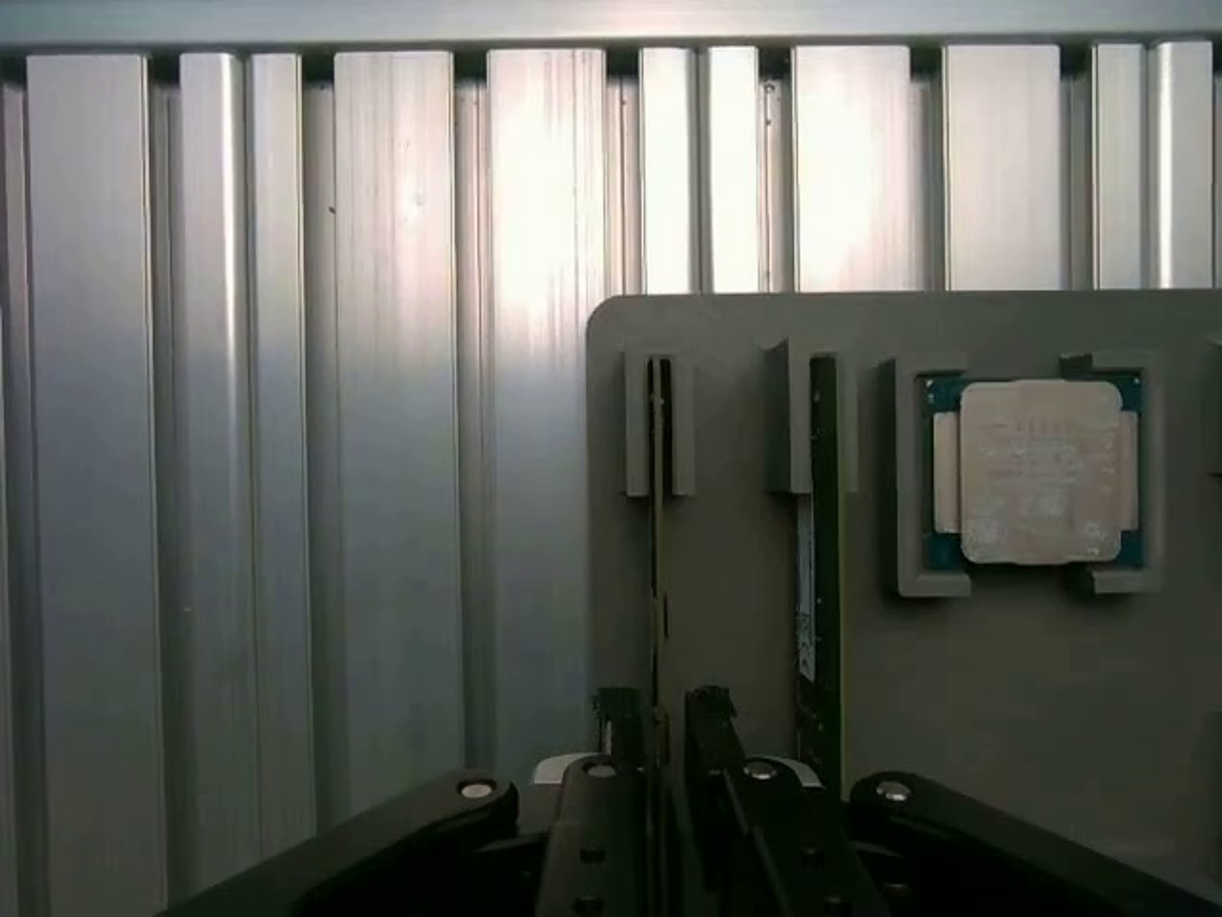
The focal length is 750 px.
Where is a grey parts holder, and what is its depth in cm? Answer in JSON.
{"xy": [1058, 702], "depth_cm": 18.8}
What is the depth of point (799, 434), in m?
0.166
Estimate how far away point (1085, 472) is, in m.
0.175
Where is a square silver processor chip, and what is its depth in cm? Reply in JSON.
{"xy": [1041, 488], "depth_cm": 17.4}
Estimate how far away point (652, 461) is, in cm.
16.7
